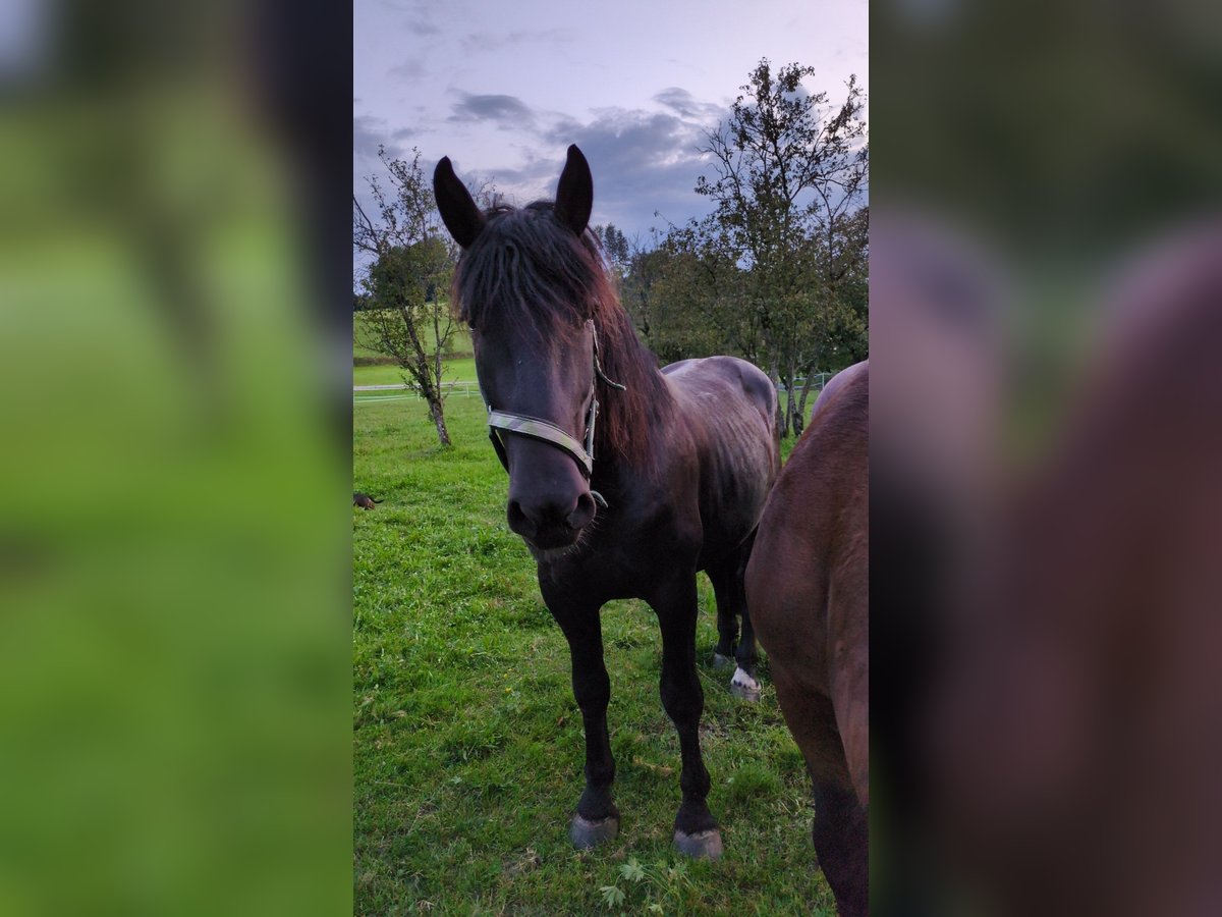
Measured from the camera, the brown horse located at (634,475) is 2.14m away.
